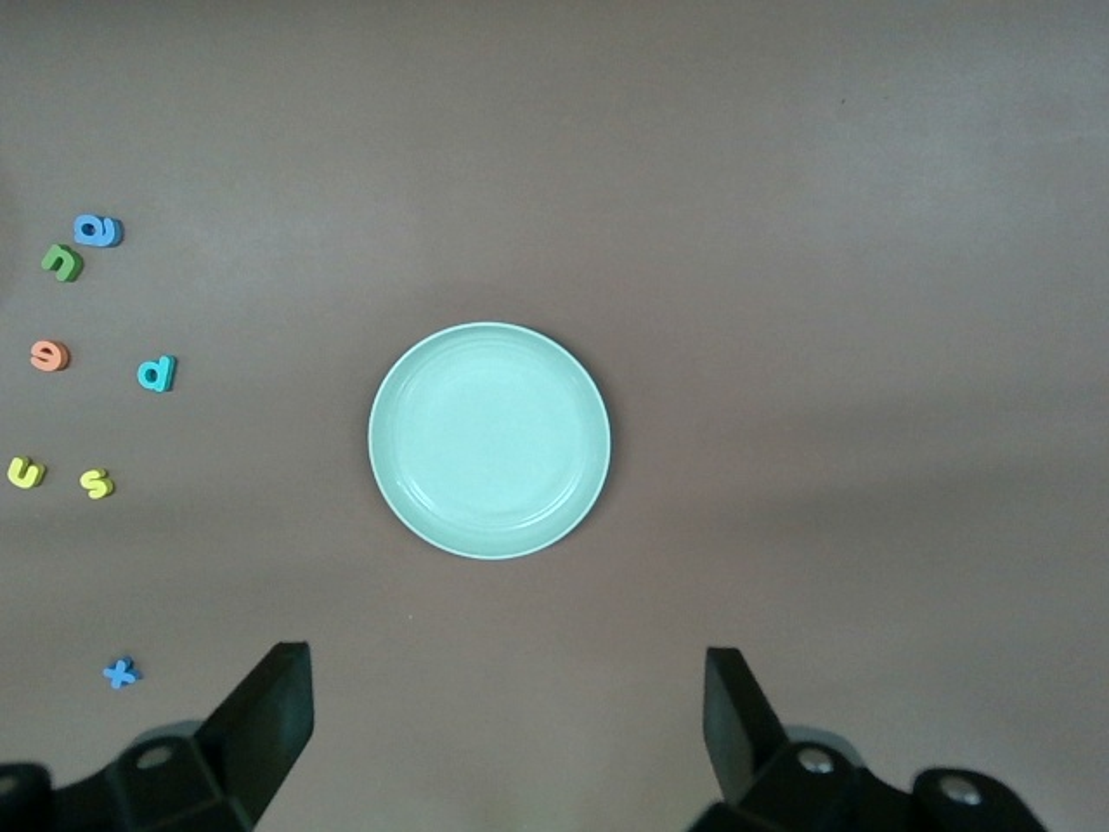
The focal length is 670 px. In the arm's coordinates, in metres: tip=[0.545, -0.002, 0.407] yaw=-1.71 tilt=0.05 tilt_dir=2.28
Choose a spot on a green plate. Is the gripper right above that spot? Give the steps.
Green plate: pixel (489, 441)
Going straight down, the gripper lands at: (557, 415)
Gap right in the image ≈ -0.059 m
Gap up in the image ≈ -0.021 m
Image right, in the arm's axes = (cos(yaw), sin(yaw)) = (cos(-1.71), sin(-1.71)) = (-0.139, -0.990)
Image up, in the arm's axes = (-sin(yaw), cos(yaw)) = (0.990, -0.139)
Move = gap right × image right + gap up × image up = -0.059 × (-0.139, -0.990) + (-0.021) × (0.990, -0.139) = (-0.013, 0.061) m
Goal = tip + move = (0.545, -0.002) + (-0.013, 0.061) = (0.532, 0.059) m
Length of the move = √((-0.013)² + 0.061²) = 0.062 m
Lined up (within 0.02 m)? 0.062 ≥ 0.02, so no
